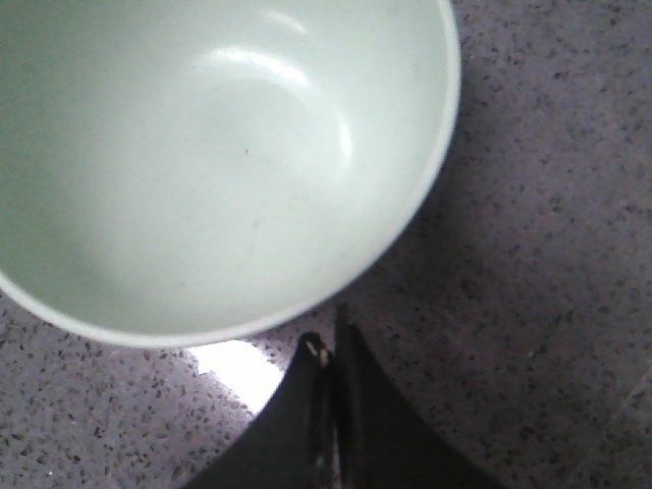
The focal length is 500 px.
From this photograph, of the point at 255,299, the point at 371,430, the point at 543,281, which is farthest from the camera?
the point at 543,281

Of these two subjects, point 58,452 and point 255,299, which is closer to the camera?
point 255,299

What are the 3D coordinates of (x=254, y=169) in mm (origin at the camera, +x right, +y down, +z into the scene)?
(-24, -22, 175)

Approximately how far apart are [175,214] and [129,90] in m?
0.05

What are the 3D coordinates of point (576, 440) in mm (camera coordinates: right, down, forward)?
(75, 62, 150)

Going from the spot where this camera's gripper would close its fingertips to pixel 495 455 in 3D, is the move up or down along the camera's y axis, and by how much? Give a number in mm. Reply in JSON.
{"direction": "down", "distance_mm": 35}

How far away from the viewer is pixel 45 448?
6.45 inches

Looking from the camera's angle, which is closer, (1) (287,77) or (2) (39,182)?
(2) (39,182)

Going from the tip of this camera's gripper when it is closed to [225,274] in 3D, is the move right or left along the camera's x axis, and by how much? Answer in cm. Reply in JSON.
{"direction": "left", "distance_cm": 3.4}

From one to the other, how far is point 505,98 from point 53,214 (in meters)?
0.15

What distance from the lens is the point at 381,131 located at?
0.15 metres

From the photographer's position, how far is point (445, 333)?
0.16 metres

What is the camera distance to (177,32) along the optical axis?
6.78 inches

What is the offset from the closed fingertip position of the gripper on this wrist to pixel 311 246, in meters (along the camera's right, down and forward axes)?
(-0.007, -0.028, 0.043)

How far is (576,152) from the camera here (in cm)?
17.0

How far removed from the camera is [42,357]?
0.560ft

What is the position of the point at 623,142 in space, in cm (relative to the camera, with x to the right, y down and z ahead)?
(10.1, -3.0, 16.9)

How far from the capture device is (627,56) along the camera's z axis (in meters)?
0.18

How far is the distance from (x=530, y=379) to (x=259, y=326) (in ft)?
0.31

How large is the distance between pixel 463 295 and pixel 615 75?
0.308 feet

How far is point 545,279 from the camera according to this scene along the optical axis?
16.2 centimetres

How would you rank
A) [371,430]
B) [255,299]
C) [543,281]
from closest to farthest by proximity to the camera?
[371,430] < [255,299] < [543,281]

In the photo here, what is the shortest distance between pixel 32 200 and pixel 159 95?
5.9 cm

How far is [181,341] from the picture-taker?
110 mm

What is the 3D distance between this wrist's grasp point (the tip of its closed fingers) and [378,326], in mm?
49
